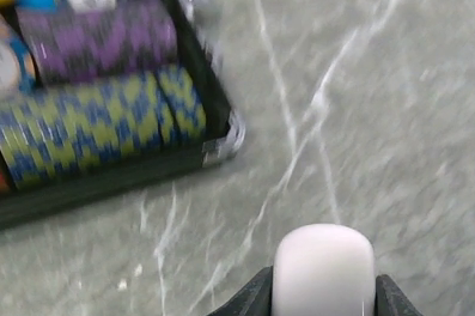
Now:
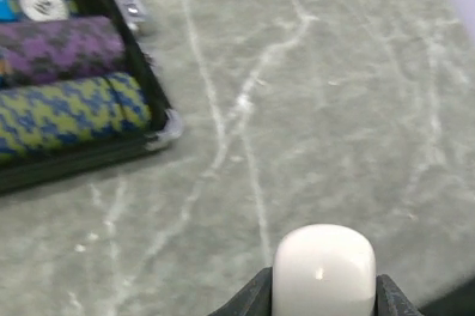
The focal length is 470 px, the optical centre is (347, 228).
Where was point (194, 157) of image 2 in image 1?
[260, 169]
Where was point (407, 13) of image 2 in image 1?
out of view
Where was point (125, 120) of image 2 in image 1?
[175, 128]
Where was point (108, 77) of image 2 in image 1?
[157, 75]
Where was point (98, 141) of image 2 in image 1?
[143, 155]
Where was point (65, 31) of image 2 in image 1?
[108, 20]
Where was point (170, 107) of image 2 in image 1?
[231, 109]
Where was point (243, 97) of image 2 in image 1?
[319, 94]
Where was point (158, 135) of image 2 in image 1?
[217, 144]
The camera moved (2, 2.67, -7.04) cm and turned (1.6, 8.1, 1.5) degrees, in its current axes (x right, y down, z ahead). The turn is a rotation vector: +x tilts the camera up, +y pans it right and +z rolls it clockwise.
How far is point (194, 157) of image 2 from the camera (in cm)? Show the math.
Match in image 1: (260, 169)
Lens distortion: small
Without the rotation = (260, 169) rotated by (-1.6, -8.1, -1.5) degrees = (188, 184)
Parallax in y = 184 − 157 = 27 px
Pixels from centre = 184 − 228 = -44 px
Depth = (focal length × move down − pixels from centre × move ahead) ÷ parallax = (470 × 2.67 − (-44) × (-7.04)) ÷ 27 = (1254.9 − 309.76) ÷ 27 = 945.14 ÷ 27 = 35.0 cm
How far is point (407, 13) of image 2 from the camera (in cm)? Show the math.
Match in image 1: out of view, so can't triangulate
Depth ≈ 56.8 cm
